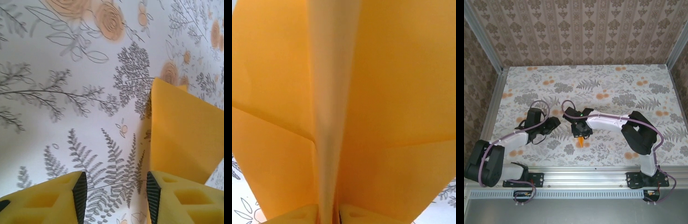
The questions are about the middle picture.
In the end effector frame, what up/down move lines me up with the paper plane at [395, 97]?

Up: 4.8 cm

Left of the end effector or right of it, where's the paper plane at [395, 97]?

Right

